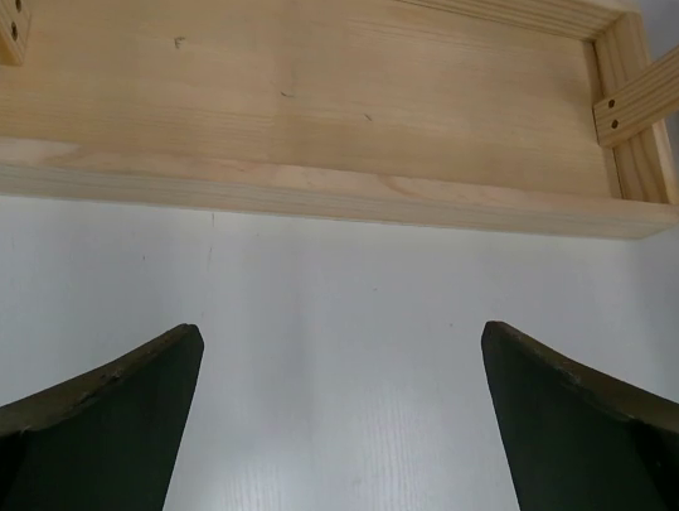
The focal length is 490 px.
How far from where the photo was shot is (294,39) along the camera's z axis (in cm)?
42.8

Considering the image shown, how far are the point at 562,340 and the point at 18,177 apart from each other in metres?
0.42

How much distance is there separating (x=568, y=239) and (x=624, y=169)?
99 millimetres

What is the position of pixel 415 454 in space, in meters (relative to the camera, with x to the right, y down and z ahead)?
(0.055, 0.145, 0.358)

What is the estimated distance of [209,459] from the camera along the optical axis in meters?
0.32

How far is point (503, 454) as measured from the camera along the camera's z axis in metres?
0.38

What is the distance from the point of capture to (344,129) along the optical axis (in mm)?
416

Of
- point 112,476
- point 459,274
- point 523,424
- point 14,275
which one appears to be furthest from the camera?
point 459,274

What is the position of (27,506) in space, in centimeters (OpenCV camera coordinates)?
(-4.5, 3.6, 7.0)

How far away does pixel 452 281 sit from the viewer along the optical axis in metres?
0.41

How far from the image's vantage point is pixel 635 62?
1.578 feet

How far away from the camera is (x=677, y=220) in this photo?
42.8 centimetres

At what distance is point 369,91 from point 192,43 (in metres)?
0.15

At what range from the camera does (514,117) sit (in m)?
0.47

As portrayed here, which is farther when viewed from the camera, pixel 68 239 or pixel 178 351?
pixel 68 239

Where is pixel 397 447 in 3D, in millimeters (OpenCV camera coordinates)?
(42, 139, 356)

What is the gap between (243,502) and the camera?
32.2 cm

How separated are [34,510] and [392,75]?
0.43 meters

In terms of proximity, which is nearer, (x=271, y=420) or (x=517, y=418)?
(x=517, y=418)

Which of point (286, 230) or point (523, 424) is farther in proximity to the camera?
point (286, 230)

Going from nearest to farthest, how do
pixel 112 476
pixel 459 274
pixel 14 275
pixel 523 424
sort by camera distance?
pixel 112 476 < pixel 523 424 < pixel 14 275 < pixel 459 274

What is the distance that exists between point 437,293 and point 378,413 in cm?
10.6

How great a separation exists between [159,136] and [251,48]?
0.11m
